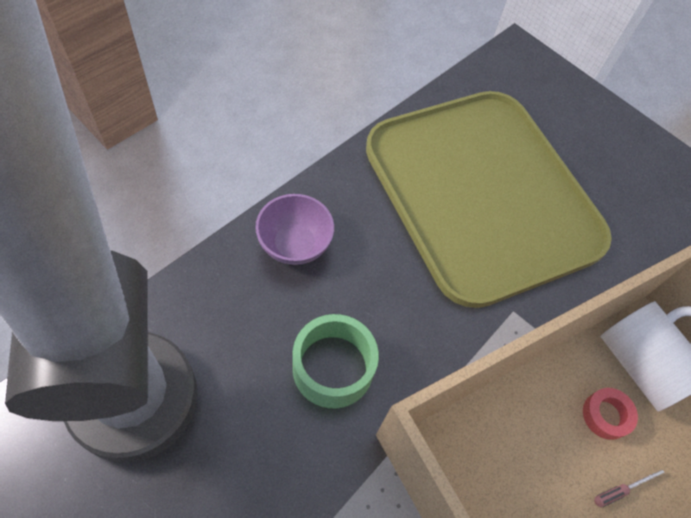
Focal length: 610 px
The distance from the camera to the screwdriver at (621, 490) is 25 inches.
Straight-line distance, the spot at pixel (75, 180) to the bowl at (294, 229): 19 inches.
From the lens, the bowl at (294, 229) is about 30 inches away.
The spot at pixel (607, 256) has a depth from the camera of 31 inches.
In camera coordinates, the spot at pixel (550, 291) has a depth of 30 inches.
